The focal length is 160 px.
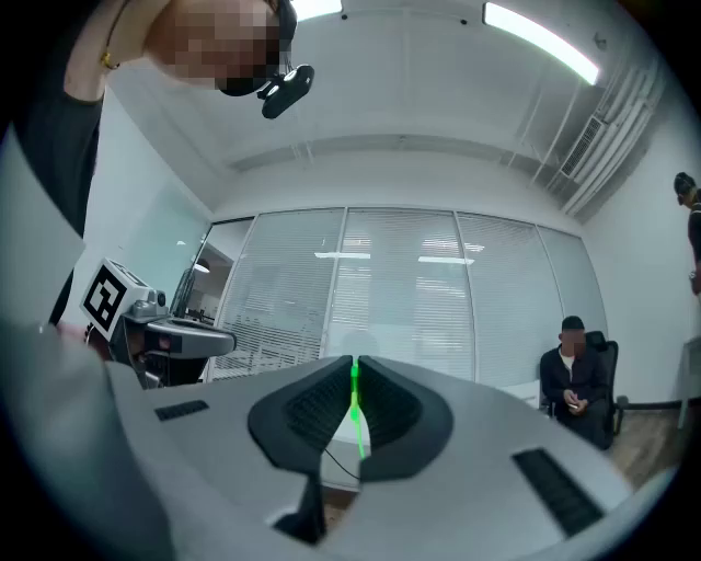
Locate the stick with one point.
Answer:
[356,409]

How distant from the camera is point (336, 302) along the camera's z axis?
1236 mm

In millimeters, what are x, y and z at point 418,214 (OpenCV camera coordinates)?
(634, -610, 1462)

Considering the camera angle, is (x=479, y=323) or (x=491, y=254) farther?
(x=491, y=254)

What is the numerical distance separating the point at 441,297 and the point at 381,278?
1.569 feet

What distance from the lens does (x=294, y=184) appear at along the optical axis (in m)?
1.902

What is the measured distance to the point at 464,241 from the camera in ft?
4.197

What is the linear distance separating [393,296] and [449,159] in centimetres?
205.7

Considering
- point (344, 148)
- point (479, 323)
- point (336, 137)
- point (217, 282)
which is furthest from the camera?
point (217, 282)

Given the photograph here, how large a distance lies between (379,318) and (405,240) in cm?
70.0

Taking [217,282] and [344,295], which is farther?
[217,282]

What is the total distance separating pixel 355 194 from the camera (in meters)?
1.653

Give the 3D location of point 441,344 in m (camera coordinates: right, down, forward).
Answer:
(0.618, 0.461, 1.019)

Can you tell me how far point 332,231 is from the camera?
1492 mm

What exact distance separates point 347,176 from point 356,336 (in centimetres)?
176.0

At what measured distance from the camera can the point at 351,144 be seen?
194.6cm

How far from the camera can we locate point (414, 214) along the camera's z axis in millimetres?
1466

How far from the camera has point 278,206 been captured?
5.797 ft
